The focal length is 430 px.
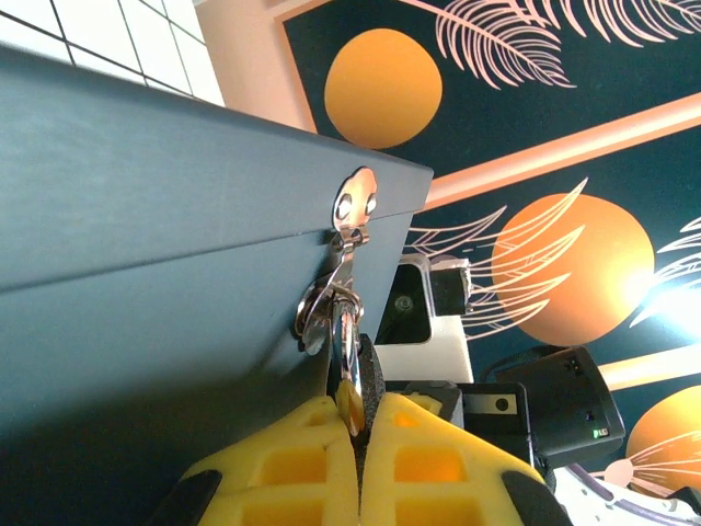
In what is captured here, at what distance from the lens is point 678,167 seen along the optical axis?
601 mm

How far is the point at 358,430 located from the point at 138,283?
1.75 inches

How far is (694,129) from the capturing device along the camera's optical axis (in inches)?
23.28

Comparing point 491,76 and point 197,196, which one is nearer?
point 197,196

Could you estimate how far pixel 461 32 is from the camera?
63.1 cm

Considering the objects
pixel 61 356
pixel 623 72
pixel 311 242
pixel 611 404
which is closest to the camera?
pixel 61 356

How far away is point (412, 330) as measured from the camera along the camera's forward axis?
0.714ft

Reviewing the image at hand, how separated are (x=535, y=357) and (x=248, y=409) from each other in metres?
0.240

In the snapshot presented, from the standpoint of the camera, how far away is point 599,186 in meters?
0.625

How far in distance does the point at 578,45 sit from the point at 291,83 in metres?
0.423

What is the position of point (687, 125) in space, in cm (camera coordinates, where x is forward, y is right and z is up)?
(59.2, 46.8, 19.3)

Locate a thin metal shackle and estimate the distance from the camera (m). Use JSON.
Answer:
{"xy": [326, 312], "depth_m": 0.112}

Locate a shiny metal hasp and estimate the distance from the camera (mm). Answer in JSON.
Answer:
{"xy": [354, 203], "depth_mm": 110}

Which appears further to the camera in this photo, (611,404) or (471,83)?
(471,83)

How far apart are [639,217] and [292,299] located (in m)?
0.680

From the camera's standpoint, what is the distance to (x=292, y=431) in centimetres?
7.6

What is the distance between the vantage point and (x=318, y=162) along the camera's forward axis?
0.089 m

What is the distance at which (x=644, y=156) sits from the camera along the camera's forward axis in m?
0.608

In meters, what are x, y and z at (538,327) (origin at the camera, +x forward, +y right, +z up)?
(0.671, 0.295, -0.096)
